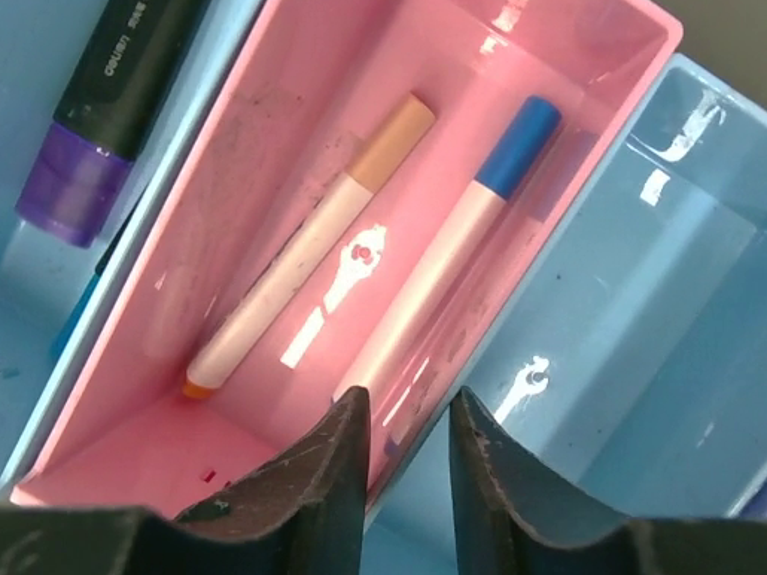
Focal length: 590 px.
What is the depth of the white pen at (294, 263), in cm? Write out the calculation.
Actual size ≈ 12.2 cm
Edge pixels: (187, 396), (422, 105)
Apparent size = sqrt((422 - 187)^2 + (396 - 105)^2) = 374 px
Depth = focal length * actual size / apparent size = 590 * 12.2 / 374 = 19.2 cm
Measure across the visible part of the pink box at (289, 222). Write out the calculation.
Actual size ≈ 7.3 cm
Edge pixels: (189, 156), (475, 346)
Apparent size = sqrt((475 - 189)^2 + (346 - 156)^2) = 343 px
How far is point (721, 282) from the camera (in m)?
0.191
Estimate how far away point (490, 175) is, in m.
0.178
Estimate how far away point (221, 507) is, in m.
0.075
